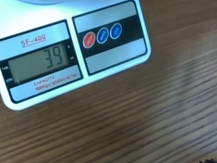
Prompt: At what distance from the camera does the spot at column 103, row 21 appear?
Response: ~0.276 meters

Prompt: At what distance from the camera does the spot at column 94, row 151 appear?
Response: ~0.289 meters

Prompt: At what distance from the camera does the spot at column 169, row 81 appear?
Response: ~0.328 meters

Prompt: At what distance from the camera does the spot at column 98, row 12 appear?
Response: ~0.273 meters

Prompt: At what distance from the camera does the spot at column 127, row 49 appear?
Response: ~0.291 meters

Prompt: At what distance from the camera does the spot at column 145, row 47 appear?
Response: ~0.300 meters

